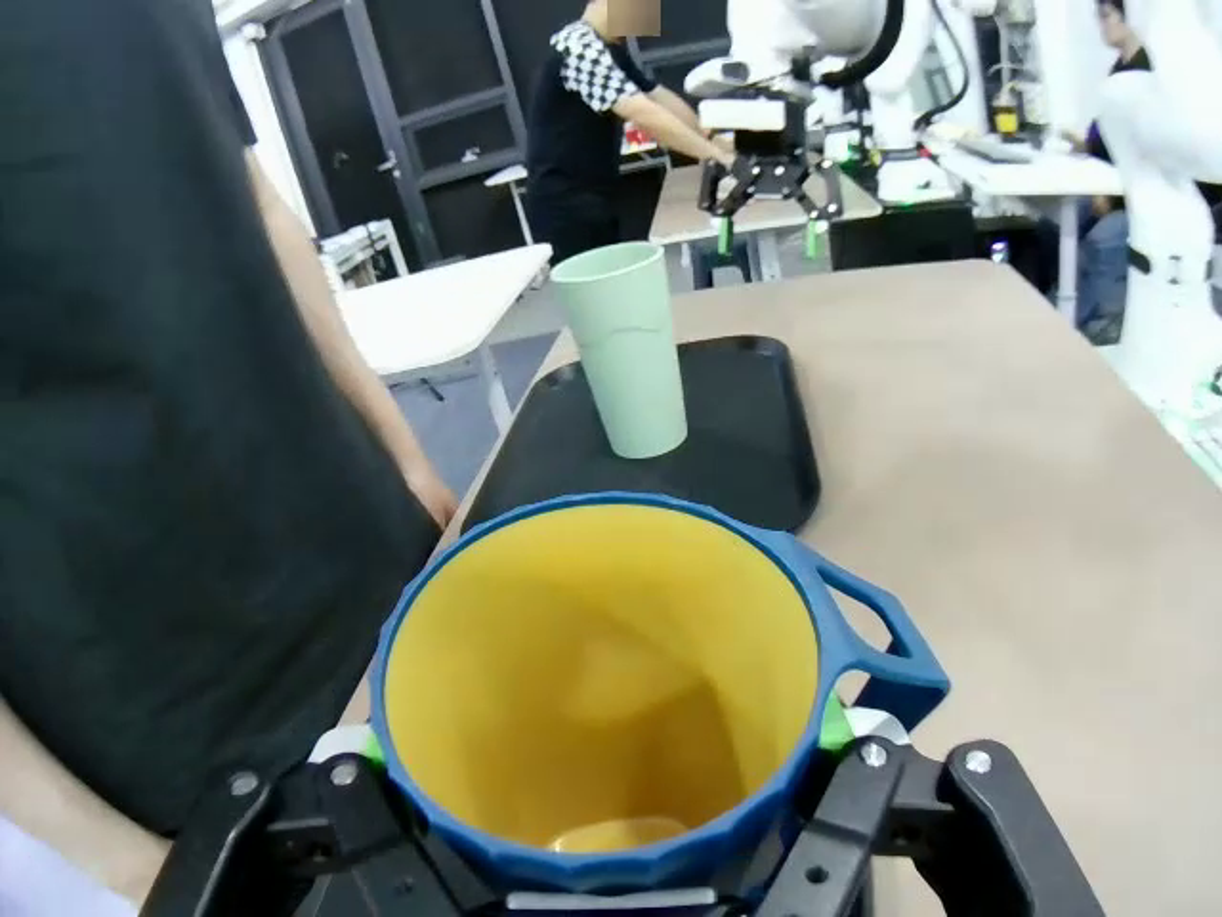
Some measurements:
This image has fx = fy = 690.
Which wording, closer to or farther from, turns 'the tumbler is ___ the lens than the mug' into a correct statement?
farther from
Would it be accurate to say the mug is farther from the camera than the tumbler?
no
